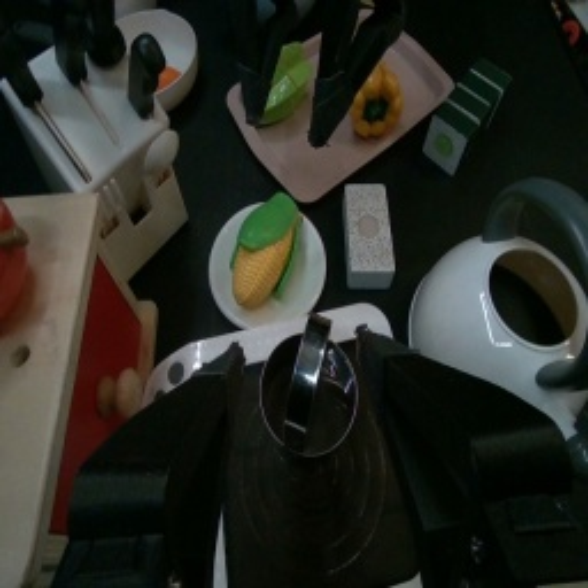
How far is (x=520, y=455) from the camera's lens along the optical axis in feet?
0.235

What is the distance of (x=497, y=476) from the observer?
0.071 m

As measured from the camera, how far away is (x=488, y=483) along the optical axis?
71 millimetres

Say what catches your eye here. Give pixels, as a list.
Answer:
- cutter (306, 387)
- white plate (230, 281)
- white kettle (513, 311)
- white board (189, 352)
- small pale block (368, 230)

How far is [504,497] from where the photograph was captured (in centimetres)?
7.1

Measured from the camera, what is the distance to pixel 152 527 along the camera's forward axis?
0.069 metres

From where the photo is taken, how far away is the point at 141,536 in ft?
0.226

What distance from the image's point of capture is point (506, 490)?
7.1 cm

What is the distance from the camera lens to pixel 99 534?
6.9 cm
